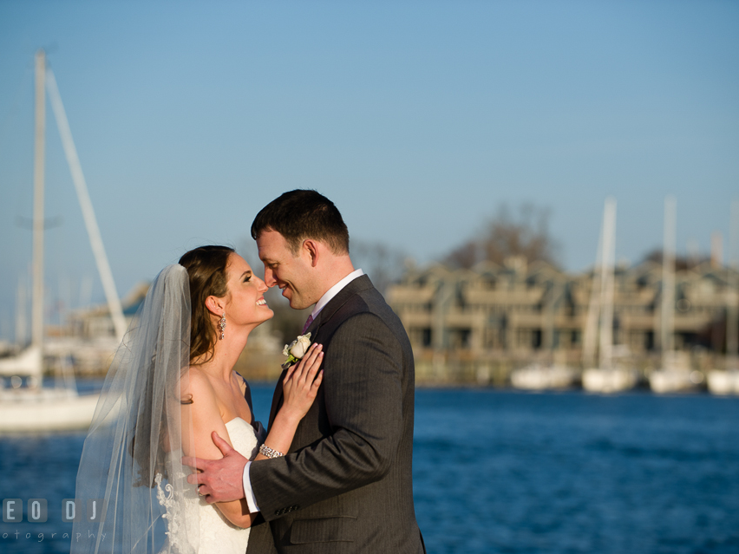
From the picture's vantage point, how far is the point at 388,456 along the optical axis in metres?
2.82

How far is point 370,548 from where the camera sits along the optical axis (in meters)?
2.96

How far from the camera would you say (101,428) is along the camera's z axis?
11.7 ft

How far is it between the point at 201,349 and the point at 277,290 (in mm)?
64140

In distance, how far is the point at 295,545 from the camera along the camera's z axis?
9.86 ft

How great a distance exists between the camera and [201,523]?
3413mm

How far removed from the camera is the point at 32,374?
2725cm

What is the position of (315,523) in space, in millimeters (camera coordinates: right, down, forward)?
(-193, 878, 2986)

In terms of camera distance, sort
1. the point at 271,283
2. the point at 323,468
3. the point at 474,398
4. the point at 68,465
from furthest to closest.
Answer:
1. the point at 474,398
2. the point at 68,465
3. the point at 271,283
4. the point at 323,468

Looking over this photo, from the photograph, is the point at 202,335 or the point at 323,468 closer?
the point at 323,468

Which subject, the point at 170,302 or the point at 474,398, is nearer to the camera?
the point at 170,302

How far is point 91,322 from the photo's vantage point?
7540cm

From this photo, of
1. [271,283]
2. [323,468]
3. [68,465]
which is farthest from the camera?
[68,465]

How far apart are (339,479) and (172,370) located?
3.23 ft

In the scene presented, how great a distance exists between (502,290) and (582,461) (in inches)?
1633

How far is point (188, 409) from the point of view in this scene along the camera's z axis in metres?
3.35

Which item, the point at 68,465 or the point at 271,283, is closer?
the point at 271,283

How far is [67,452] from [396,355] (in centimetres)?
2554

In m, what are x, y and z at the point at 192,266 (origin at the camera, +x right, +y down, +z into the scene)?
(-0.76, -0.04, 3.59)

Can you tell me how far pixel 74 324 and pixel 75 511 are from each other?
72.5 meters

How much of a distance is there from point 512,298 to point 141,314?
6829cm

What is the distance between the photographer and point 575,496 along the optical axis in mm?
23428

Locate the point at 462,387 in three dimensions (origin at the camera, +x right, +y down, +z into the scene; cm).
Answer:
(708, 836, 6343)
